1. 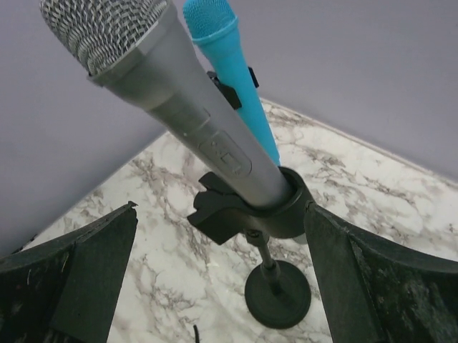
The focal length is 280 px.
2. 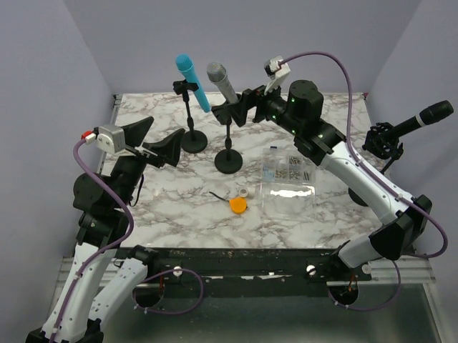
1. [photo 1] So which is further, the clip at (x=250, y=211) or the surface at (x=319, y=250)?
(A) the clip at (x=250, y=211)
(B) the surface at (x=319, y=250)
(A)
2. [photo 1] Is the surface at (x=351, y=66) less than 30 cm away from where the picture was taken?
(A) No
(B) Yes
(A)
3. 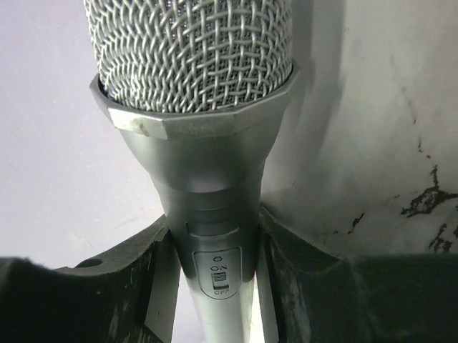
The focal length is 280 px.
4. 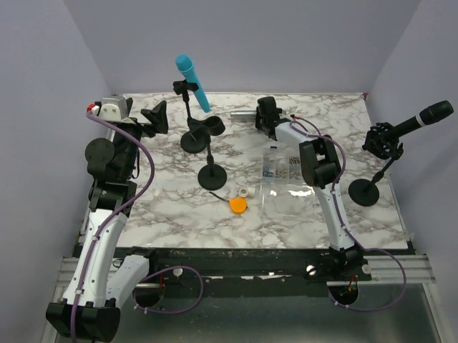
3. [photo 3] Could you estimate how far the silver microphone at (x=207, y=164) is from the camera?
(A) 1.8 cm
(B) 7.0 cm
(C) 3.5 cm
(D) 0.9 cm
(B)
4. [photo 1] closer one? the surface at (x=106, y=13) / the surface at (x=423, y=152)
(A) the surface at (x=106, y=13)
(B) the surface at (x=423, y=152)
(A)
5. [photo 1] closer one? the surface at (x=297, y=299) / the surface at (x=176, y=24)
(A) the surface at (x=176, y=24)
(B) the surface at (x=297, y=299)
(A)
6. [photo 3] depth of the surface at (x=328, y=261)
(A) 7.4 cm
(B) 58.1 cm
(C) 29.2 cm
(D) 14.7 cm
(A)
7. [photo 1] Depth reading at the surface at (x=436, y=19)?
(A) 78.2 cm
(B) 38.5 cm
(B)
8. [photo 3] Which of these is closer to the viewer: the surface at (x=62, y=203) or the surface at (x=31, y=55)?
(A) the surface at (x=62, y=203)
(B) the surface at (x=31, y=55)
(B)
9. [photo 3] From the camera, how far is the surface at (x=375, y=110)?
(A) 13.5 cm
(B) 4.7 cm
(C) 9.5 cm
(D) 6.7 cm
(D)
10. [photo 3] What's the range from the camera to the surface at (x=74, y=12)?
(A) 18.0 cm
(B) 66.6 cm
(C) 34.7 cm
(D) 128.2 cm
(A)
